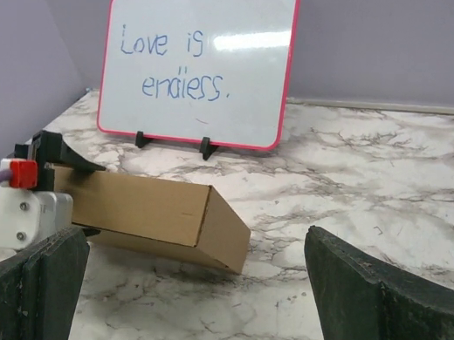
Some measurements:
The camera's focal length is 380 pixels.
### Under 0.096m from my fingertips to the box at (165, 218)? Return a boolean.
false

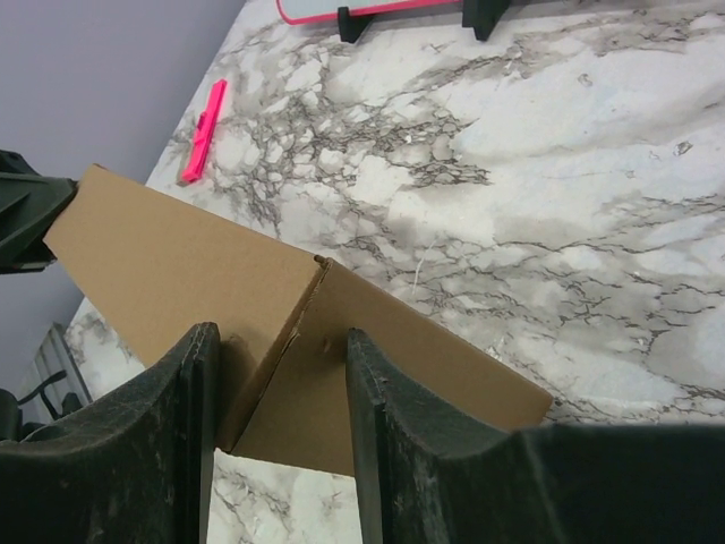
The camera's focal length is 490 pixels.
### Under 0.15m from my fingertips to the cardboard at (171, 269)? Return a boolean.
true

